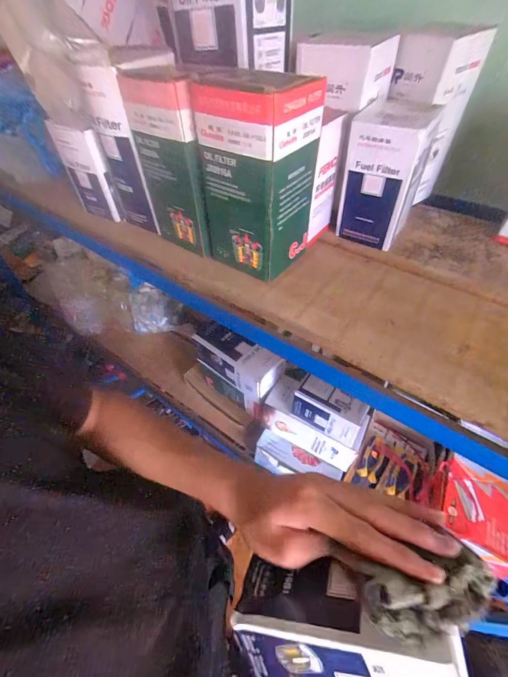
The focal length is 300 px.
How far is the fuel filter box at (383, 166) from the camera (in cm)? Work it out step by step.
Edge pixels: (402, 102), (360, 244)
True size ≈ 20.9 cm
Size in pixels = √((402 - 360)² + (244 - 102)²) = 148 px
Distance from the camera = focal length × true size / size in pixels = 300 × 20.9 / 148 = 42.4 cm
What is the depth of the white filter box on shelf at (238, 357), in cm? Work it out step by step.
Edge pixels: (192, 336), (274, 384)
True size ≈ 23.0 cm
Size in pixels = √((274 - 192)² + (384 - 336)²) = 95 px
Distance from the camera = focal length × true size / size in pixels = 300 × 23.0 / 95 = 72.6 cm
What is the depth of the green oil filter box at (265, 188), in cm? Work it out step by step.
Edge pixels: (262, 70), (239, 271)
True size ≈ 24.4 cm
Size in pixels = √((262 - 239)² + (271 - 70)²) = 202 px
Distance from the camera = focal length × true size / size in pixels = 300 × 24.4 / 202 = 36.2 cm
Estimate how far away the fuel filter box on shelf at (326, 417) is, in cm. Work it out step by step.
Edge pixels: (294, 392), (364, 431)
True size ≈ 15.9 cm
Size in pixels = √((364 - 294)² + (431 - 392)²) = 80 px
Distance from the camera = focal length × true size / size in pixels = 300 × 15.9 / 80 = 59.6 cm
